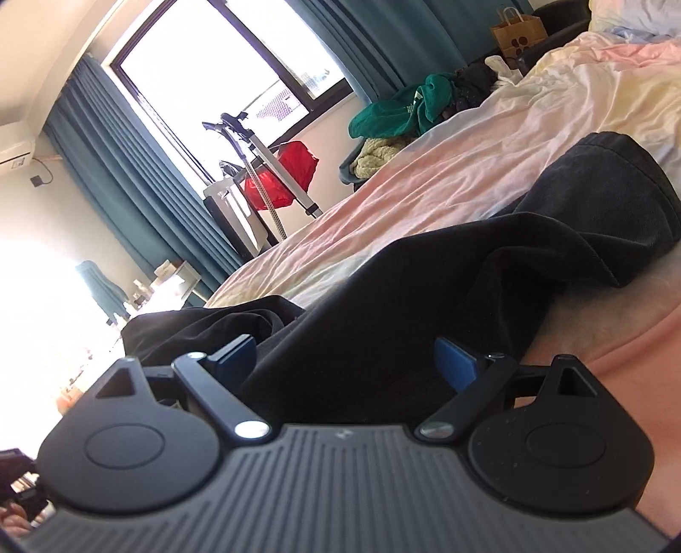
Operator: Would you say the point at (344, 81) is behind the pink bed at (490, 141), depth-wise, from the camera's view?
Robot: yes
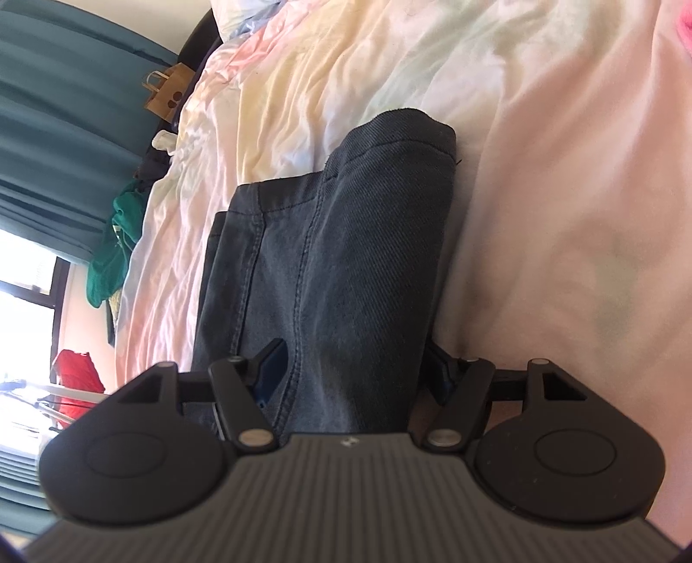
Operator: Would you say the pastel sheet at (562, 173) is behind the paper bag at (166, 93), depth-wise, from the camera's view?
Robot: no
